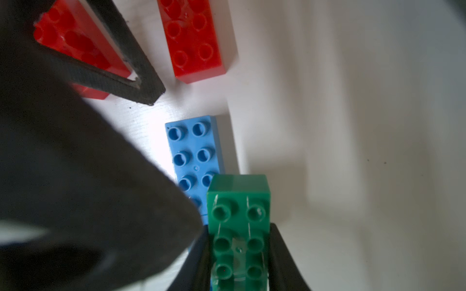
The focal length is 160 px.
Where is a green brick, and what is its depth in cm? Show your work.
Pixel: (238, 194)
Opposite edges: (209, 232), (269, 232)
Span in pixels = 269 - 209 = 60 px
Physical span: about 2.9 cm
Distance = focal length * physical span / span in pixels = 160 * 2.9 / 60 = 7.7 cm
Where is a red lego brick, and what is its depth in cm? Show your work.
Pixel: (187, 15)
Opposite edges: (167, 42), (214, 31)
Span in pixels = sqrt((214 - 167)^2 + (42 - 31)^2) = 48 px
Physical span: about 3.1 cm
Distance = focal length * physical span / span in pixels = 160 * 3.1 / 48 = 10.3 cm
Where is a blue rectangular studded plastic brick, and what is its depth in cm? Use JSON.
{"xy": [193, 133], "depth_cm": 10.7}
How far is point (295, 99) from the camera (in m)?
0.12
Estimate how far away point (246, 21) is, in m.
0.12
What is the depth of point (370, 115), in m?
0.12
